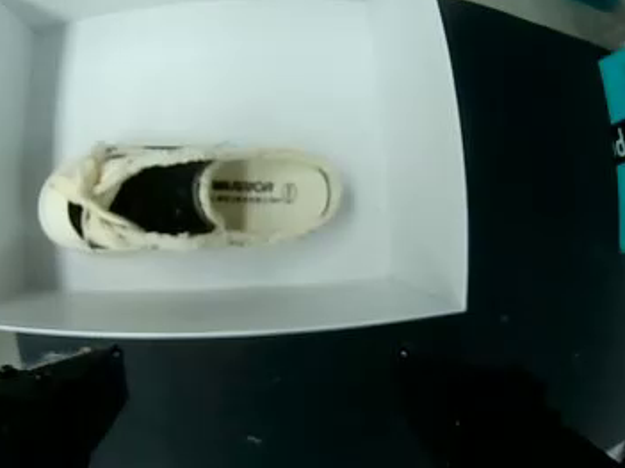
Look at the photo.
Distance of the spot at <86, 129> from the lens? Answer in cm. 31.0 cm.
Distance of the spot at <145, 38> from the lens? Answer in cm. 31.5 cm.
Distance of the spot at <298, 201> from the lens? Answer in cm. 31.2 cm.
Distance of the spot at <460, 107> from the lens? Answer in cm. 36.8 cm.
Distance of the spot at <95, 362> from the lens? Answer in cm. 8.4 cm.
